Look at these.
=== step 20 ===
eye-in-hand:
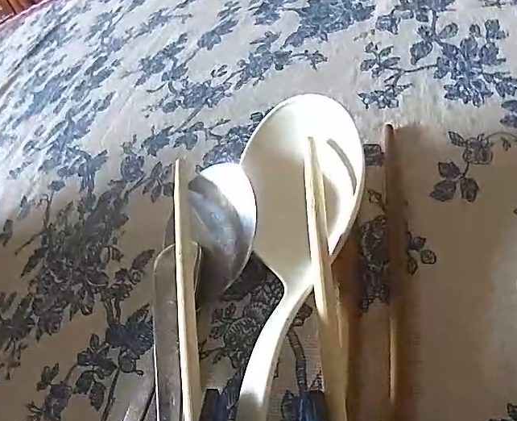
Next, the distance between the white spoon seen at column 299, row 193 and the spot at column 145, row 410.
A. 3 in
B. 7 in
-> A.
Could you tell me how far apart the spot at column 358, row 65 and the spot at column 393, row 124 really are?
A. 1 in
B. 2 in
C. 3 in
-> B.
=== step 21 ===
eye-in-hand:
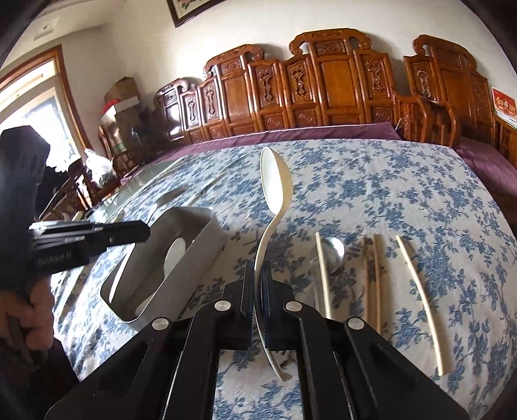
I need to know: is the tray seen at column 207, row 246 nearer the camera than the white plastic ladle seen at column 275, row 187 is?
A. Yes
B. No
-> B.
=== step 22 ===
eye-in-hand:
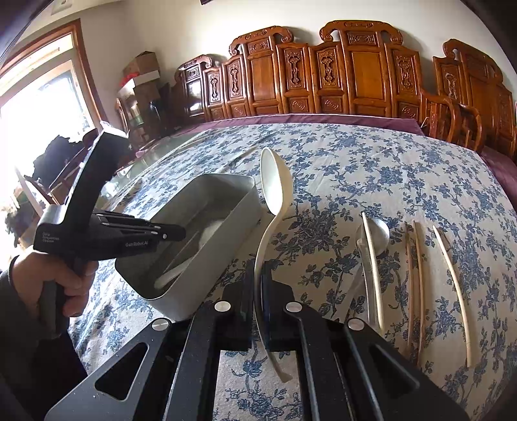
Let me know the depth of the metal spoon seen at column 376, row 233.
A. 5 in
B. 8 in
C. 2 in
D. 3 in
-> B.
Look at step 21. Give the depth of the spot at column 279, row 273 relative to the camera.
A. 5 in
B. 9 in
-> B.
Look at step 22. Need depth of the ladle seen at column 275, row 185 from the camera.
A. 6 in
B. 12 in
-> A.
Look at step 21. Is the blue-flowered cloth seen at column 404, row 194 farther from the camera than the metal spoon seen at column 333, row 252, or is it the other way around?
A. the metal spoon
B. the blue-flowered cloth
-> B.
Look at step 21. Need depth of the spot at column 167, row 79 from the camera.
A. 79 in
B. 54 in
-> B.
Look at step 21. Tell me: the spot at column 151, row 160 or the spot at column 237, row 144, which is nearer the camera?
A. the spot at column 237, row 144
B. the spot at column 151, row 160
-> A.
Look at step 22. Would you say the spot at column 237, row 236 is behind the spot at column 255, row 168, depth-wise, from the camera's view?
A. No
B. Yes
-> A.
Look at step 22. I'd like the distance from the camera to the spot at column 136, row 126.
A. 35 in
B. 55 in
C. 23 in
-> B.
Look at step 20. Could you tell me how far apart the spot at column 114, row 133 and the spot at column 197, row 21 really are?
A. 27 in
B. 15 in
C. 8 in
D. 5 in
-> D.
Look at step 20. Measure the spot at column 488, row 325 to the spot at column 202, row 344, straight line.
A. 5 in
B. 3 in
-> B.
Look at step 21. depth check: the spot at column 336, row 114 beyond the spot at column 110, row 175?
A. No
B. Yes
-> A.
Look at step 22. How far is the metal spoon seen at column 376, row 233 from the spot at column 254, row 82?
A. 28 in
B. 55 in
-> B.
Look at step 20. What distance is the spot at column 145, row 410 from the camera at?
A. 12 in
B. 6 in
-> B.
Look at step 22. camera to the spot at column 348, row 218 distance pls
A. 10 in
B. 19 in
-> A.
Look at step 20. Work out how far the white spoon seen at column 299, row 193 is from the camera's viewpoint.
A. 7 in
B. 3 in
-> A.
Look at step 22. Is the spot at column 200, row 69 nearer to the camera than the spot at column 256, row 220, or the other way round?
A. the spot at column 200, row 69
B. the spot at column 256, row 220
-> B.
